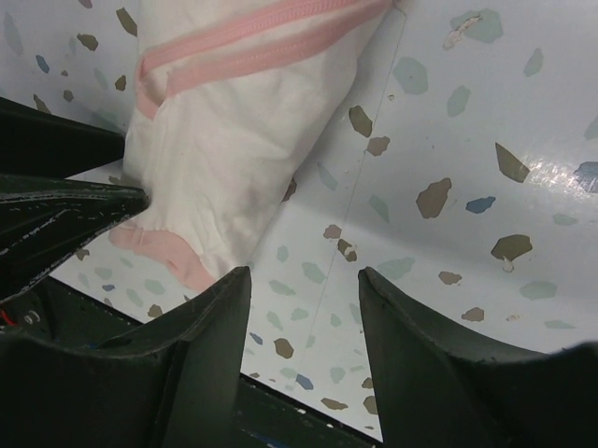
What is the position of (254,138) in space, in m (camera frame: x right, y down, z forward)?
(-0.021, -0.037, 0.150)

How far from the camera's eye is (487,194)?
151 millimetres

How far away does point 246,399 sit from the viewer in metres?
0.296

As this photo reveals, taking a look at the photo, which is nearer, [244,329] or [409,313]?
[409,313]

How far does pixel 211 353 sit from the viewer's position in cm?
8.9

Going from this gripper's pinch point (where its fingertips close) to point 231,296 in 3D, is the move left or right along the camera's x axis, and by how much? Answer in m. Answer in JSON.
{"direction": "left", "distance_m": 0.021}

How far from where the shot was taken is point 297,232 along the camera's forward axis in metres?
0.197

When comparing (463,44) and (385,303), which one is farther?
(463,44)

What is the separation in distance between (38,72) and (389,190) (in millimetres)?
211

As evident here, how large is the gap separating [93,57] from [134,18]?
3.7 centimetres

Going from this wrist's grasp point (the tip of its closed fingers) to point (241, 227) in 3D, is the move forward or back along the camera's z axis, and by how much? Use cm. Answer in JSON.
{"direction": "forward", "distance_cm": 3.3}

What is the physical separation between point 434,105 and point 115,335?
0.316 meters

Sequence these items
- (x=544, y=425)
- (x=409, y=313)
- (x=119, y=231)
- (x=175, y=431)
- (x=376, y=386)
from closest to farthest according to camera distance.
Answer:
(x=544, y=425) < (x=175, y=431) < (x=409, y=313) < (x=376, y=386) < (x=119, y=231)

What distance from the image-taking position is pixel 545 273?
6.23 inches

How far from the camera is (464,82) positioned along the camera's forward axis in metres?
0.135

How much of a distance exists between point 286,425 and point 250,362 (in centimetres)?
6.5

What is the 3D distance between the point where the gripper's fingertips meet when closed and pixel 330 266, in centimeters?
5.3

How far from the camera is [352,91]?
15.1 cm

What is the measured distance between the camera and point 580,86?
0.123 m

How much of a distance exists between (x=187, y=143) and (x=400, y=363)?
137mm

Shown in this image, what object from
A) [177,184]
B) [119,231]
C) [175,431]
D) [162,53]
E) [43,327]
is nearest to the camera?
[175,431]

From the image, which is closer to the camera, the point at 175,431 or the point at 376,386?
the point at 175,431

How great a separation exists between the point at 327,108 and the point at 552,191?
0.306ft

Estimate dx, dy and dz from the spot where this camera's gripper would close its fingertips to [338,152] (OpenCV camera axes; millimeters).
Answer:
(16, -53, 17)

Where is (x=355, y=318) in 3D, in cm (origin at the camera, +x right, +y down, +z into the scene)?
(2.8, 5.1, 21.2)

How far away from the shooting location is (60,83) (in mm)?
209

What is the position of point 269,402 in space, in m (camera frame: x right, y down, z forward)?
(-0.029, 0.135, 0.286)
